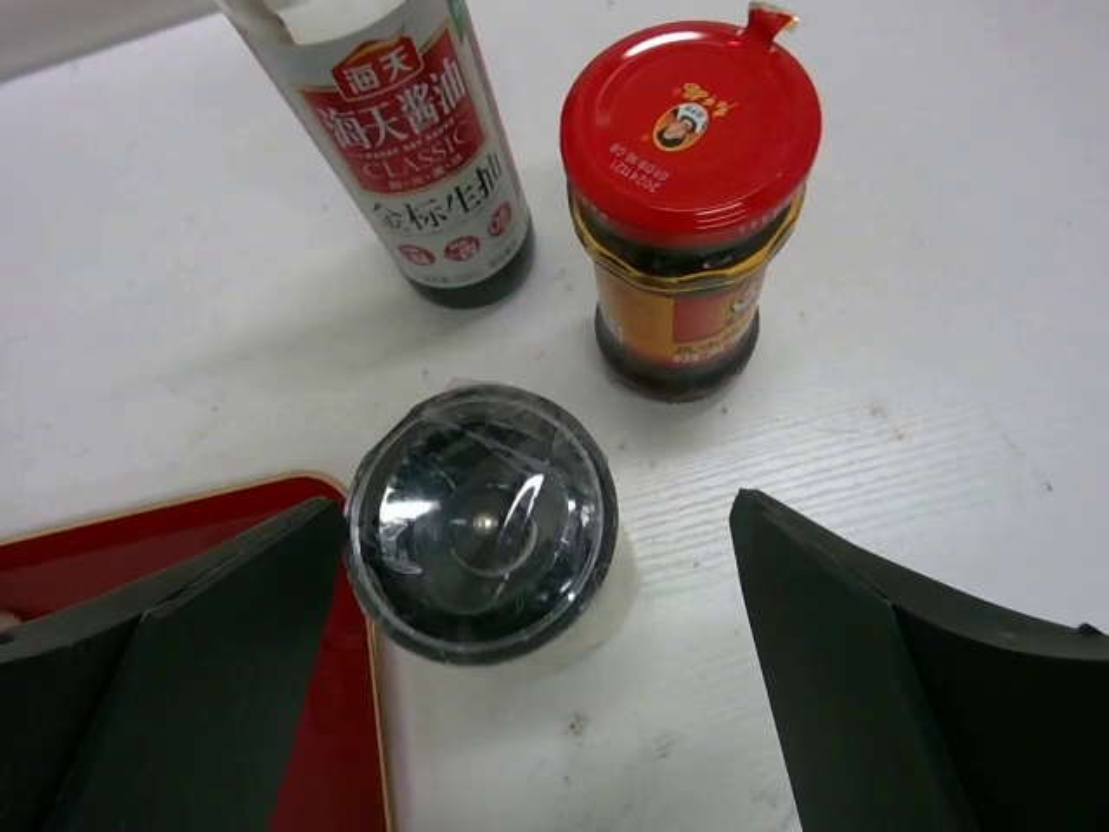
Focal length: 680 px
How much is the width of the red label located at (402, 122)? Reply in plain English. I'd say 0.045 m.
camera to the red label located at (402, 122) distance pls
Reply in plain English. Close to 0.203 m.
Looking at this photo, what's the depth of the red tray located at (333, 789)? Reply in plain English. Close to 0.257 m.
